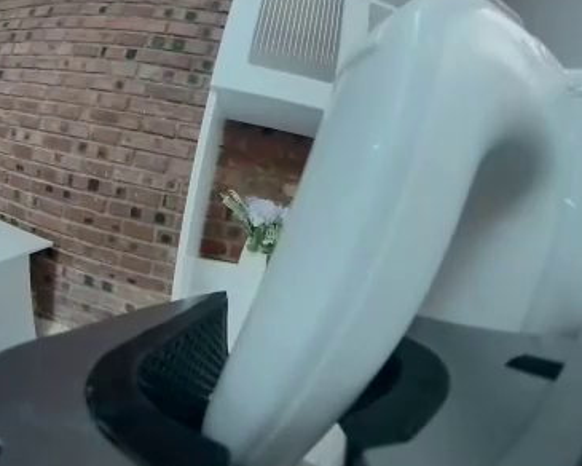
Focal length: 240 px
Q: Which one is closer up, point (252, 51) or point (192, 131)?
A: point (252, 51)
Q: What's the distance between point (276, 165) and point (270, 216)? Don't use digits.
A: thirty centimetres
Q: From the viewpoint of this shot, is point (276, 165) under 45 centimetres away?
A: no
Q: is point (270, 216) more distant from the lens than point (171, 197)
A: no
Q: What distance is there between point (252, 51) and point (106, 101)? Don't use digits.
A: sixty centimetres
Q: which is nearer, point (106, 101) or point (115, 305)
A: point (106, 101)
Q: How far are point (192, 131) and point (115, 305) from each other? Don't use digits.
A: seventy centimetres
